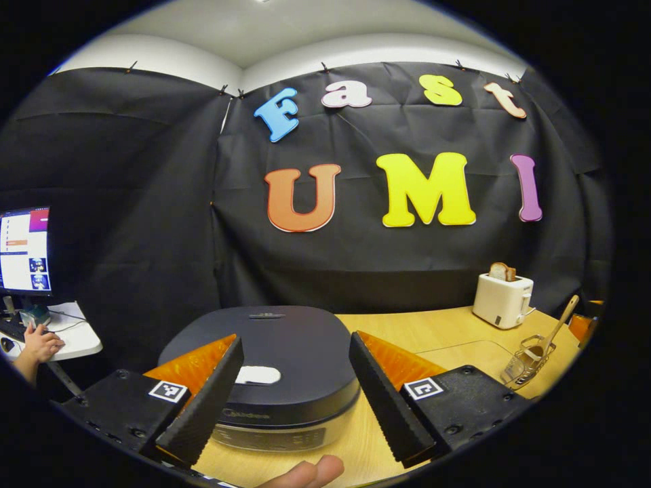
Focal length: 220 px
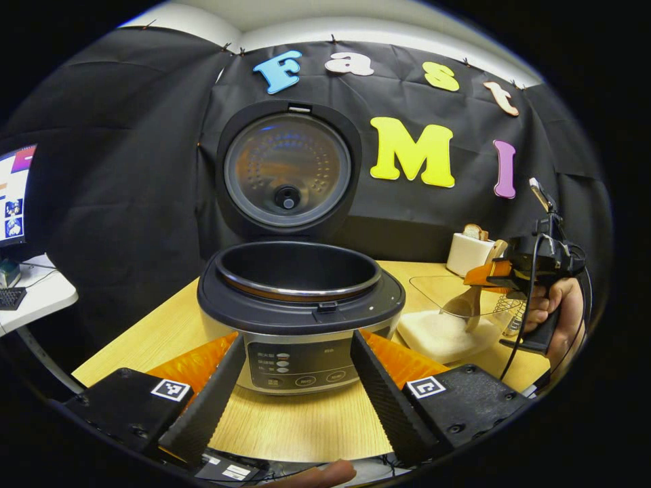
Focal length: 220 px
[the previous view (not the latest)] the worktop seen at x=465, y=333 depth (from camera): 46.7 cm.
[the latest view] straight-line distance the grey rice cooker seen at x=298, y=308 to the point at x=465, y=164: 85.3 cm.
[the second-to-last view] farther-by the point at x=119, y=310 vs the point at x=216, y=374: 41.7 cm.
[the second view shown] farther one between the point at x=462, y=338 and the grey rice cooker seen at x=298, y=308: The point at x=462, y=338.
